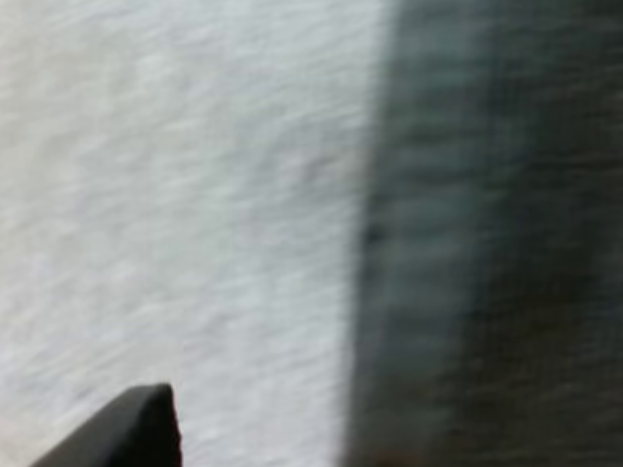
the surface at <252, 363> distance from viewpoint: 20 cm
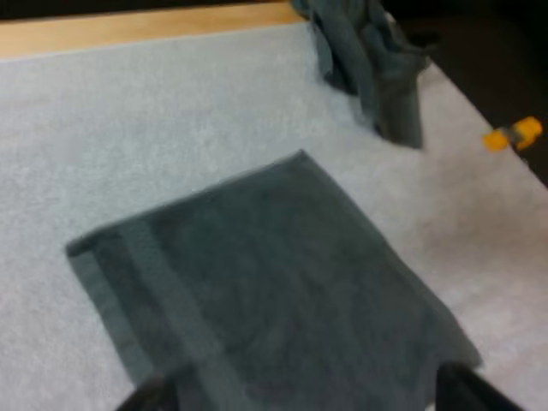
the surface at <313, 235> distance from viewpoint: 52 cm
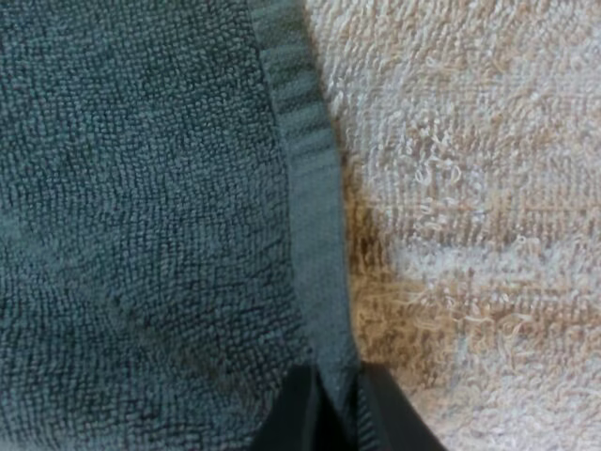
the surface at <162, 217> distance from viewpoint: 14 cm
